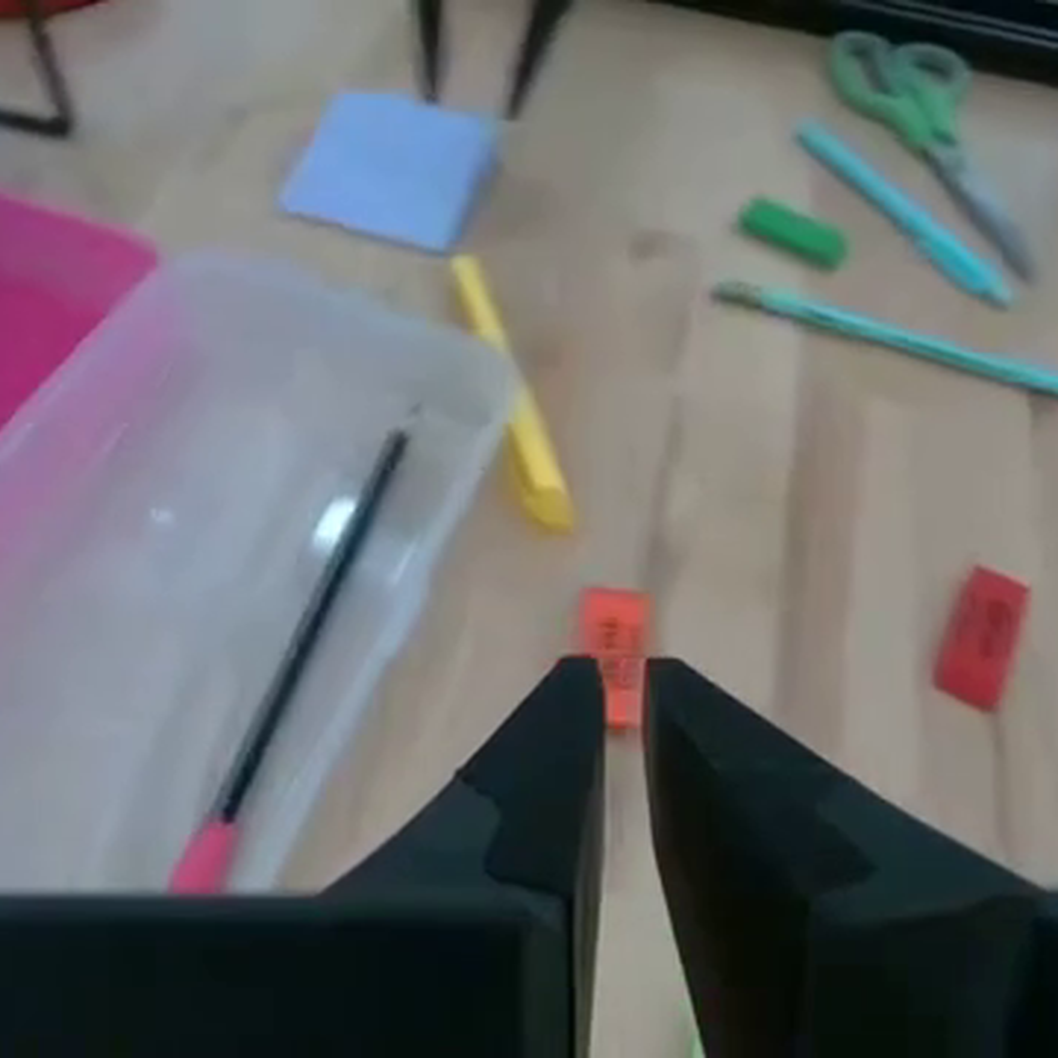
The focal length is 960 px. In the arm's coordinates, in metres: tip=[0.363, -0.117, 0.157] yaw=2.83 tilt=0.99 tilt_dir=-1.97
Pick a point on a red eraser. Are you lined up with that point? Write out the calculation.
Red eraser: pixel (991, 603)
Going straight down, the gripper lands at: (497, 993)
Gap right in the image ≈ 0.158 m
Gap up in the image ≈ 0.119 m
Image right, in the arm's axes = (cos(yaw), sin(yaw)) = (cos(2.83), sin(2.83)) = (-0.952, 0.307)
Image up, in the arm's axes = (-sin(yaw), cos(yaw)) = (-0.307, -0.952)
Move = gap right × image right + gap up × image up = 0.158 × (-0.952, 0.307) + 0.119 × (-0.307, -0.952) = (-0.187, -0.065) m
Target = tip + move = (0.363, -0.117) + (-0.187, -0.065) = (0.176, -0.182) m
Distance to move = √((-0.187)² + (-0.065)²) = 0.198 m
Lined up (within 0.02 m)? 0.198 ≥ 0.02, so no
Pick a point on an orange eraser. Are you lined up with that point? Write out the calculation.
Orange eraser: pixel (612, 612)
Going straight down, the gripper lands at: (497, 993)
Gap right in the image ≈ 0.032 m
Gap up in the image ≈ 0.109 m
Image right, in the arm's axes = (cos(yaw), sin(yaw)) = (cos(2.83), sin(2.83)) = (-0.952, 0.307)
Image up, in the arm's axes = (-sin(yaw), cos(yaw)) = (-0.307, -0.952)
Move = gap right × image right + gap up × image up = 0.032 × (-0.952, 0.307) + 0.109 × (-0.307, -0.952) = (-0.064, -0.094) m
Target = tip + move = (0.363, -0.117) + (-0.064, -0.094) = (0.299, -0.211) m
Distance to move = √((-0.064)² + (-0.094)²) = 0.114 m
Lined up (within 0.02 m)? 0.114 ≥ 0.02, so no
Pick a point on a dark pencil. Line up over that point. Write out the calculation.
Dark pencil: pixel (201, 868)
Going straight down, the gripper lands at: (497, 993)
Gap right in the image ≈ -0.077 m
Gap up in the image ≈ 0.026 m
Image right, in the arm's axes = (cos(yaw), sin(yaw)) = (cos(2.83), sin(2.83)) = (-0.952, 0.307)
Image up, in the arm's axes = (-sin(yaw), cos(yaw)) = (-0.307, -0.952)
Move = gap right × image right + gap up × image up = -0.077 × (-0.952, 0.307) + 0.026 × (-0.307, -0.952) = (0.065, -0.048) m
Target = tip + move = (0.363, -0.117) + (0.065, -0.048) = (0.428, -0.165) m
Distance to move = √(0.065² + (-0.048)²) = 0.081 m
Lined up already (within 0.02 m)? 0.081 ≥ 0.02, so no
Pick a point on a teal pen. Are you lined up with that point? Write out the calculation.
Teal pen: pixel (953, 260)
Going straight down, the gripper lands at: (497, 993)
Gap right in the image ≈ 0.192 m
Gap up in the image ≈ 0.298 m
Image right, in the arm's axes = (cos(yaw), sin(yaw)) = (cos(2.83), sin(2.83)) = (-0.952, 0.307)
Image up, in the arm's axes = (-sin(yaw), cos(yaw)) = (-0.307, -0.952)
Move = gap right × image right + gap up × image up = 0.192 × (-0.952, 0.307) + 0.298 × (-0.307, -0.952) = (-0.274, -0.225) m
Target = tip + move = (0.363, -0.117) + (-0.274, -0.225) = (0.089, -0.342) m
Distance to move = √((-0.274)² + (-0.225)²) = 0.355 m
Lined up (within 0.02 m)? 0.355 ≥ 0.02, so no
